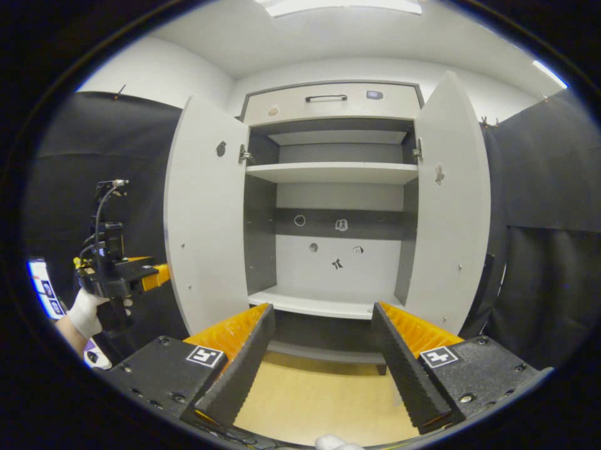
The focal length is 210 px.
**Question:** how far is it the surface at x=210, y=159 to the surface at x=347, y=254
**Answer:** 66.5 centimeters

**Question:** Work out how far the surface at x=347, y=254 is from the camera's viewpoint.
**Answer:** 82.3 centimeters

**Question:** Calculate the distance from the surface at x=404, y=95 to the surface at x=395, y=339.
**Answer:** 61.9 centimeters

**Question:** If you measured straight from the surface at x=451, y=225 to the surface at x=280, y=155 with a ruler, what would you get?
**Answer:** 75.3 centimeters

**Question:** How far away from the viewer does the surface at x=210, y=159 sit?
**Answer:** 38.5 centimeters

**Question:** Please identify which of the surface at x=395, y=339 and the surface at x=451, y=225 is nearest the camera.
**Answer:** the surface at x=395, y=339

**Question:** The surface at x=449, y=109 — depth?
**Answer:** 19.8 centimeters

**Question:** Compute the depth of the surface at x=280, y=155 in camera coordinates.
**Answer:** 83.3 centimeters

